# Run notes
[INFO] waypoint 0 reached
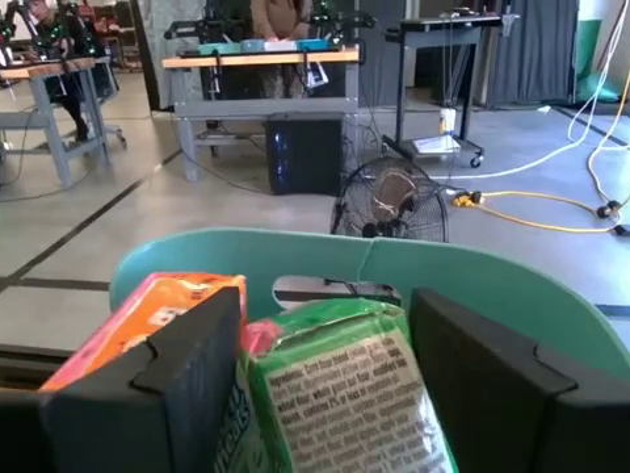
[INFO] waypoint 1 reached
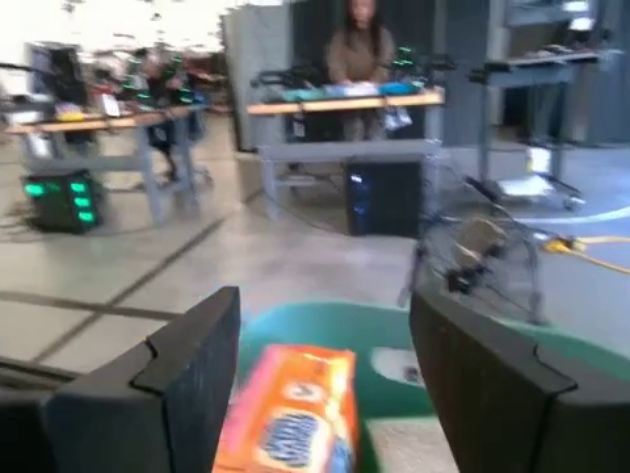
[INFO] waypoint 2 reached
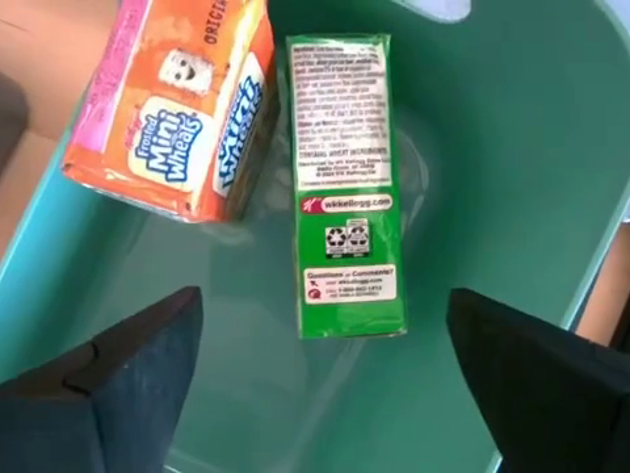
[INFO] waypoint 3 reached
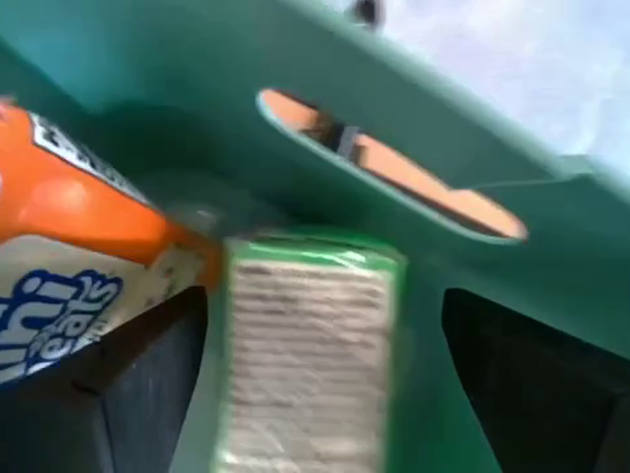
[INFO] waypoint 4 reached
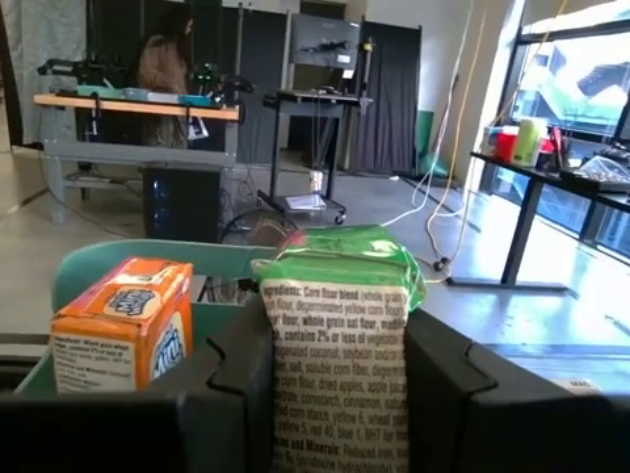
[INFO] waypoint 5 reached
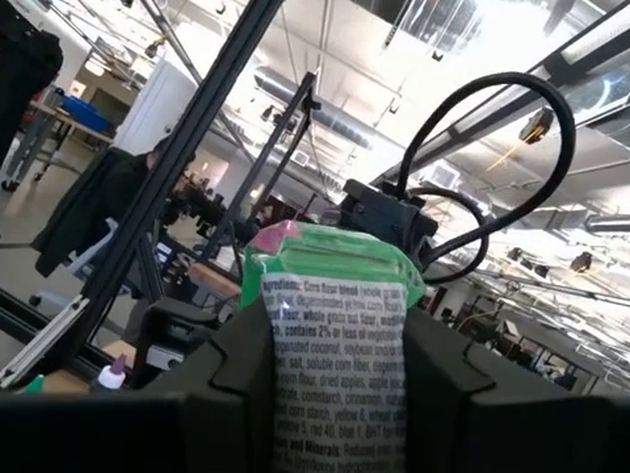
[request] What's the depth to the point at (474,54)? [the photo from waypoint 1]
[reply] The camera is 3.99 meters from the point at (474,54).
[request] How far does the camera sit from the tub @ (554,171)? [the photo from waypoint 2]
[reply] Approximately 0.15 meters.
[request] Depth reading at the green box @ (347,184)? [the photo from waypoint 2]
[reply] Around 0.16 meters.
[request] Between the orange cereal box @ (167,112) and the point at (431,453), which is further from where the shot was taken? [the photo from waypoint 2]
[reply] That's the point at (431,453).
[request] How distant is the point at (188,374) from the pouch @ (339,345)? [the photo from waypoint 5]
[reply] I get 0.03 meters.
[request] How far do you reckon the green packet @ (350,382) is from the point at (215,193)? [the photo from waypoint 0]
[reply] They're about 2.78 meters apart.
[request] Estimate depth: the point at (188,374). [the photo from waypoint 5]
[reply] 0.06 meters, roughly.
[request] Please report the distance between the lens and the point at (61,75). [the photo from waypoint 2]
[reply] That's 0.23 meters.
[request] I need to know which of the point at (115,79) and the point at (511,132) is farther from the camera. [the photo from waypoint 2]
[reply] It's the point at (511,132).
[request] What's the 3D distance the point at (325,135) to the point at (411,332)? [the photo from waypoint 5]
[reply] Best guess: 5.20 meters.
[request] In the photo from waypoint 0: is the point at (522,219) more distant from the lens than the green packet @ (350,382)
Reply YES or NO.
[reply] YES
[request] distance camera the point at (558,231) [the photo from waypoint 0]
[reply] Depth: 2.22 meters.
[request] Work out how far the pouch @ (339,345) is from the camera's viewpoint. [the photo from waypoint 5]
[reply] Its depth is about 0.08 meters.
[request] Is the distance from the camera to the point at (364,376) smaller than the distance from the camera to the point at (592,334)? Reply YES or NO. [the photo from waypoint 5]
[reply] YES
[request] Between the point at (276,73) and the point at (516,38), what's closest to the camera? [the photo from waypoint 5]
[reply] It looks like the point at (516,38) is nearer.
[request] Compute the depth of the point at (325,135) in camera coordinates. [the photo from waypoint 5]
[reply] I'd say 5.14 meters.
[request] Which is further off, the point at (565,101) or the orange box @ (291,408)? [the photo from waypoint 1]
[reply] The point at (565,101), it's more distant.
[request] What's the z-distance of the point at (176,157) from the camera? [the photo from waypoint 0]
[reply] The depth is 3.50 meters.
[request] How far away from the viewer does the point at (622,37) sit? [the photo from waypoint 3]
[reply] Roughly 0.20 meters.
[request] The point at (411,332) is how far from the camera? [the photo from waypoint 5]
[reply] About 0.08 meters from the camera.
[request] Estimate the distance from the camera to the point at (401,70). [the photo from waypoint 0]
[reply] The depth is 2.97 meters.
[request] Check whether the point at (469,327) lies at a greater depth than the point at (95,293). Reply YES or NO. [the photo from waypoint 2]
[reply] NO
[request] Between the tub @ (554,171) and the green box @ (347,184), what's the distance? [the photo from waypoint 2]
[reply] Roughly 0.07 meters in a straight line.
